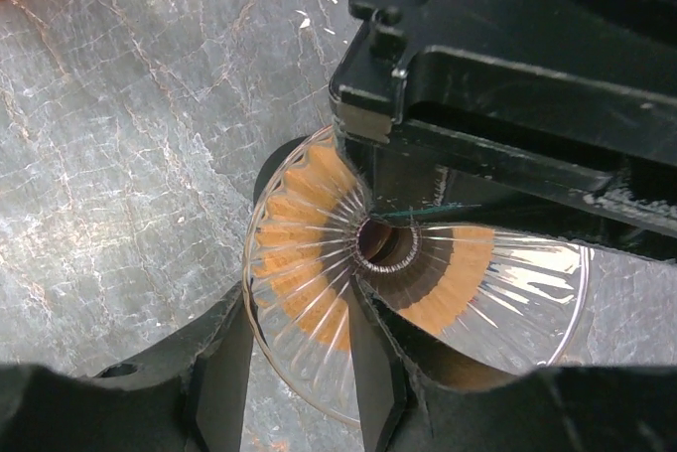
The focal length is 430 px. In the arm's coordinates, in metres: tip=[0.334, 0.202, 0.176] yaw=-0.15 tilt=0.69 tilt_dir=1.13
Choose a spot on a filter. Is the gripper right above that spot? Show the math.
Filter: at (481, 283)
Where the gripper would land: (290, 272)
Gap right in the picture ≈ 0.081 m
Gap up in the picture ≈ -0.009 m
Picture right, in the arm's axes = (cos(yaw), sin(yaw)) = (cos(-0.15), sin(-0.15)) = (0.989, -0.149)
Picture up, in the arm's axes = (-sin(yaw), cos(yaw)) = (0.149, 0.989)
Move = gap right × picture right + gap up × picture up = 0.081 × (0.989, -0.149) + (-0.009) × (0.149, 0.989) = (0.079, -0.021) m
Goal = tip + move = (0.334, 0.202) + (0.079, -0.021) = (0.413, 0.181) m
Length of the move = √(0.079² + (-0.021)²) = 0.082 m
Lined up (within 0.02 m)? 0.082 ≥ 0.02, so no
